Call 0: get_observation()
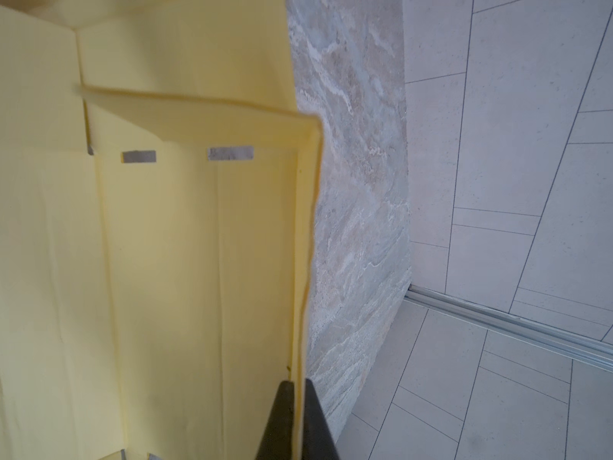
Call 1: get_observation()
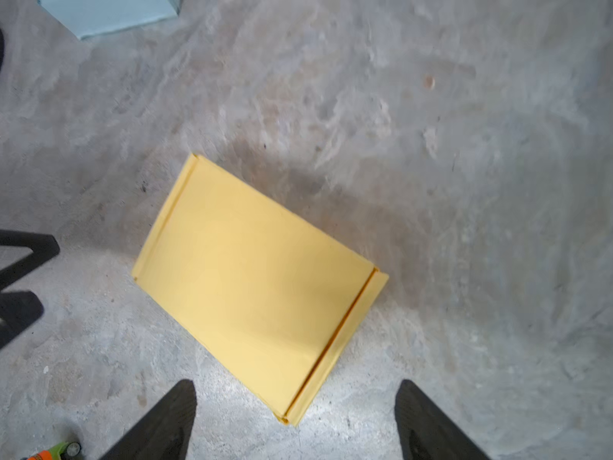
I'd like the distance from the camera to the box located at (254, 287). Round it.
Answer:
Roughly 16 centimeters from the viewpoint.
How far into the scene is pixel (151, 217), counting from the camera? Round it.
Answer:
25 centimeters, roughly.
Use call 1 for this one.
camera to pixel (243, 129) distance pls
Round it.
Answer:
That's 23 centimeters.
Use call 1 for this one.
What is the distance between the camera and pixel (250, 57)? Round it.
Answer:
The depth is 24 centimeters.
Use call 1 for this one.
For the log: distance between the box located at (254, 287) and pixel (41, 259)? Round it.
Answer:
17 centimeters or so.
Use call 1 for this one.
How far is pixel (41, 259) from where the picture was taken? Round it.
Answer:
Somewhere near 18 centimeters.
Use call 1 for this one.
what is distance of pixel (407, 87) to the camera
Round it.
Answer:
Somewhere near 20 centimeters.
